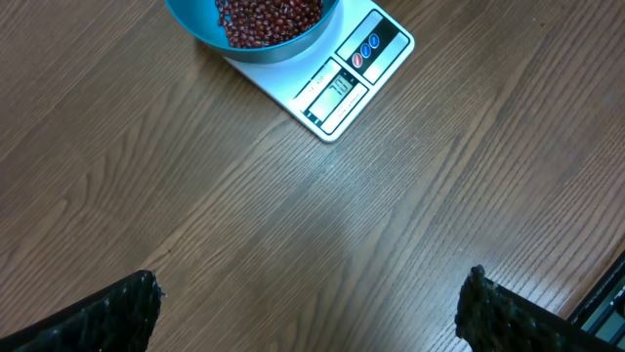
What is the Euclidean distance from the gripper fingertips to the blue bowl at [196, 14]?
A. 307 mm B. 170 mm
A. 307 mm
Would the hand remain short of the scale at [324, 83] following a 500 mm forward move along its axis?
A. Yes B. No
B. No
Tool tip moves 460 mm along its heading. Still short of the red button afterwards?
A. Yes B. No
B. No
